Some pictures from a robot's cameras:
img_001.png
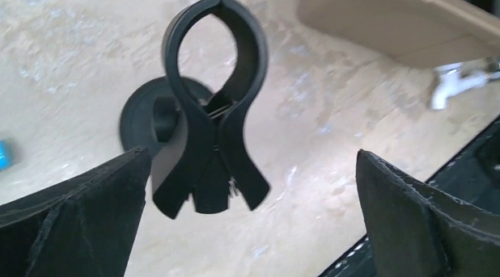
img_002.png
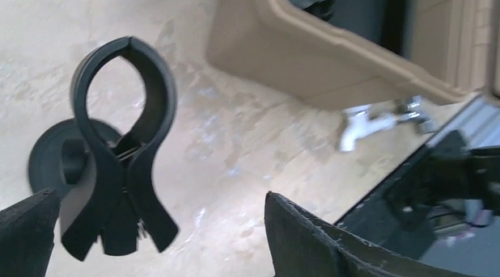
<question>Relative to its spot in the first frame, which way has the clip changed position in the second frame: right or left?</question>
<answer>left</answer>
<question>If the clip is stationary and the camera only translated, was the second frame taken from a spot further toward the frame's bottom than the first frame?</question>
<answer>no</answer>
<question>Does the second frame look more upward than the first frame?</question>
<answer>yes</answer>
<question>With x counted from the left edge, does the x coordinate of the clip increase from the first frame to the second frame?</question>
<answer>no</answer>
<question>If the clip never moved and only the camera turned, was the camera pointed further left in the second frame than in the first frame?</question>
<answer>no</answer>
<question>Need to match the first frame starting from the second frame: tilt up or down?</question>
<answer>down</answer>
